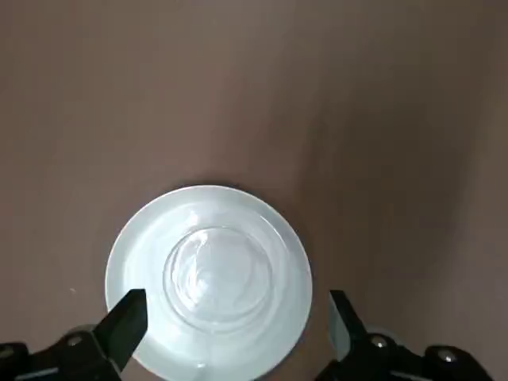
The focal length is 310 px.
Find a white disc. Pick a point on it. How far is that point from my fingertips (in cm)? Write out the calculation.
Where the fingertips would meet: at (239, 294), depth ≈ 15.6 cm
White disc: at (219, 262), depth ≈ 27.9 cm
Ahead = object depth - fingertip depth = 27.9 - 15.6 = 12.3 cm
Right of the fingertips ≈ -2.4 cm
Down from the fingertips ≈ 1.0 cm
Distance = sqrt(ahead^2 + right^2 + down^2) = sqrt(12.3^2 + (-2.4)^2 + 1.0^2) = 12.6 cm
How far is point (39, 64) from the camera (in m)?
0.28
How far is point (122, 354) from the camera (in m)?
0.12
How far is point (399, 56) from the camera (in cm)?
27.3
